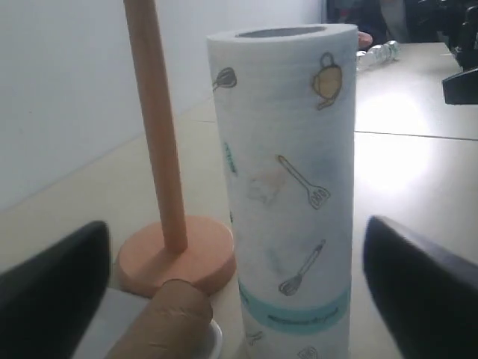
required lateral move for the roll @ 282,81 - Right
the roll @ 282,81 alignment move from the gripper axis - 2.0 cm to the right and 4.7 cm up
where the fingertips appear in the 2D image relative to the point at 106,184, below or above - Below
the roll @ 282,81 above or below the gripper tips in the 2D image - Above
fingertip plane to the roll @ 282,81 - 7.5 cm
